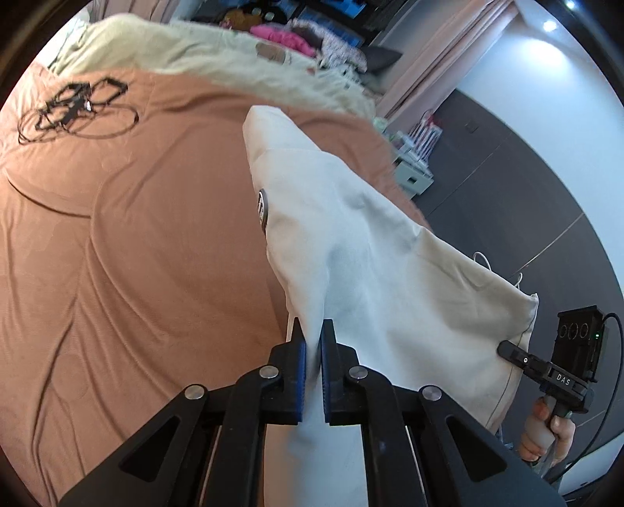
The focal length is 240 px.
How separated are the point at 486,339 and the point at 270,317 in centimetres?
25.7

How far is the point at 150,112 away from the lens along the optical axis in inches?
15.73

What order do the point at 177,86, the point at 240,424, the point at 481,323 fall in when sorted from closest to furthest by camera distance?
the point at 240,424, the point at 481,323, the point at 177,86

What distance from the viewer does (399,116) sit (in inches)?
52.79

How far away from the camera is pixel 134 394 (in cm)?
16.9

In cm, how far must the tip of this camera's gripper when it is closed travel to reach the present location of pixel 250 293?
19.5

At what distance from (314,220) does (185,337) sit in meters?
0.214

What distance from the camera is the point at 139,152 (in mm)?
333

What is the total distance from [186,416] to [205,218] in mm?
332

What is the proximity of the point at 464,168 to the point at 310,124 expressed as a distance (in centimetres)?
135.9

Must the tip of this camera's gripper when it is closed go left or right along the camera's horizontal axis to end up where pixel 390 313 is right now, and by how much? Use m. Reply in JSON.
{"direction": "right", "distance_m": 0.063}

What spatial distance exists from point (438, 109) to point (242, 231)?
2.035m

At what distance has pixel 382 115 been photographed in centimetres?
138.2

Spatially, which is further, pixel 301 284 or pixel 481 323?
pixel 481 323

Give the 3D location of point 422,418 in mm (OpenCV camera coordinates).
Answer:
(33, 45, 53)

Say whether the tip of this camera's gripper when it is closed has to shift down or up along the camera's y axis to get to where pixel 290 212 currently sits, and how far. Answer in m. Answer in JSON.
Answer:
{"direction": "up", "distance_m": 0.059}

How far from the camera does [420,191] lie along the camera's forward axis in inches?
63.02

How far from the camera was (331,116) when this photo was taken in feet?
2.208

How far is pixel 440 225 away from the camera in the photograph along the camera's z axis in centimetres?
154.3

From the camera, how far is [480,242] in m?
1.285

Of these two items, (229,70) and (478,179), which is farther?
(478,179)

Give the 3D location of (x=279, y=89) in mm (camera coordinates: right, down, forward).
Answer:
(-99, -608, 674)

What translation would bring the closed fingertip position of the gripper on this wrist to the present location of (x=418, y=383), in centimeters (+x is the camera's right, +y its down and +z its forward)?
(8.0, 5.2, 1.4)

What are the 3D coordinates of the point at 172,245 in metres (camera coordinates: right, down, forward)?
(-0.184, -0.025, 0.286)

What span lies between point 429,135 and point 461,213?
0.630 m

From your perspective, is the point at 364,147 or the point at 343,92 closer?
the point at 364,147

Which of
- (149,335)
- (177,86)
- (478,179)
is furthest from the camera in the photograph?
(478,179)
